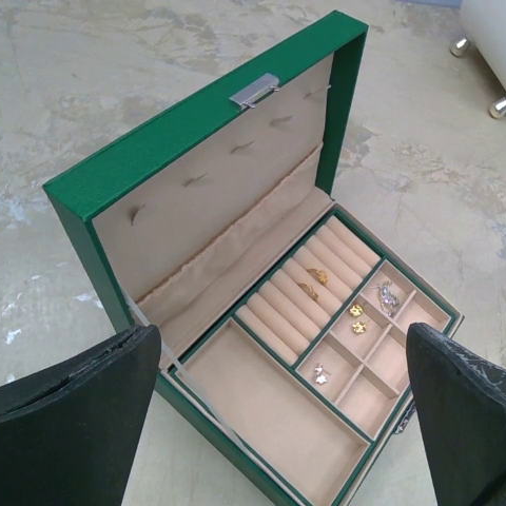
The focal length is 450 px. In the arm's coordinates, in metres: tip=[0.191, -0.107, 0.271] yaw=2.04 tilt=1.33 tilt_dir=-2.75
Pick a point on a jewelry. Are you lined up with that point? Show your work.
Jewelry: at (356, 310)
Where the gripper would land if lowered straight down: (208, 420)
Offset right in the picture ≈ 0.123 m
Offset up in the picture ≈ 0.101 m
Picture right, in the arm's axes = (cos(yaw), sin(yaw)) = (cos(2.04), sin(2.04)) = (-0.452, 0.892)
Picture up, in the arm's axes = (-sin(yaw), cos(yaw)) = (-0.892, -0.452)
Move = offset right * picture right + offset up * picture up = 0.123 * (-0.452, 0.892) + 0.101 * (-0.892, -0.452) = (-0.146, 0.064) m
New position = tip + move = (0.191, -0.107) + (-0.146, 0.064) = (0.045, -0.043) m
Distance to move = sqrt((-0.146)^2 + 0.064^2) = 0.159 m
Lined up (within 0.02 m)? 0.159 >= 0.02, so no
